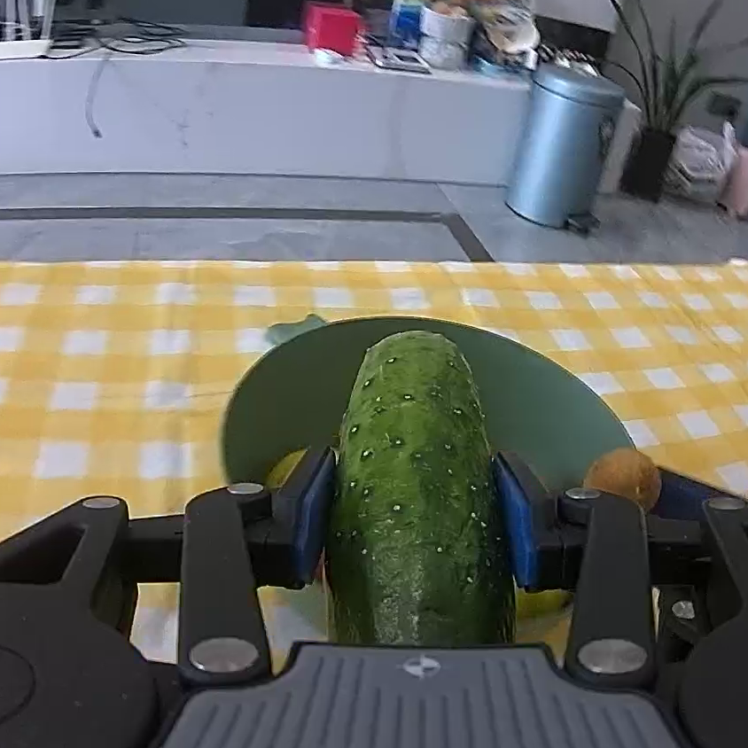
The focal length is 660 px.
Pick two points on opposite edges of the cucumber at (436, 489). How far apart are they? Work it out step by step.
True size ≈ 3.2 cm
Edges: (335, 498), (496, 484)
Size in the image = √((496 - 335)² + (498 - 484)²) = 162 px
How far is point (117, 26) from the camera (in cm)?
157.2
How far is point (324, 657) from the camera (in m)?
0.062
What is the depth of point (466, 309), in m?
0.536
